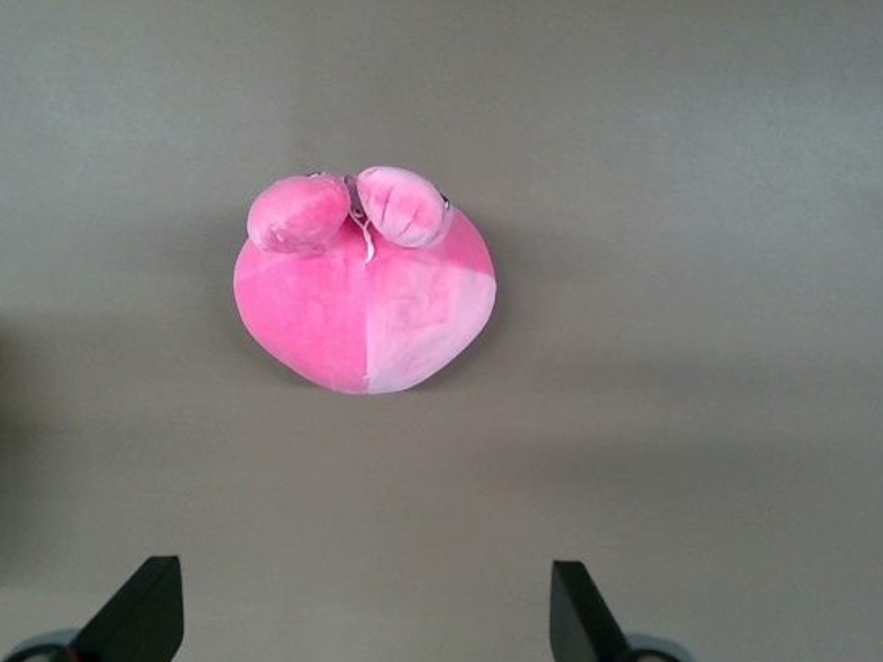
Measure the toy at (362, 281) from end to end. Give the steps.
Physical size ≈ 17.9 cm
Opposite edges: (236, 293), (493, 269)
Apparent size = √((493 − 236)² + (293 − 269)²) = 258 px
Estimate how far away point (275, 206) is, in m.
0.326
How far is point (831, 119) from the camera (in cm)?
49.5
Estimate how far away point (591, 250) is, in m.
0.516
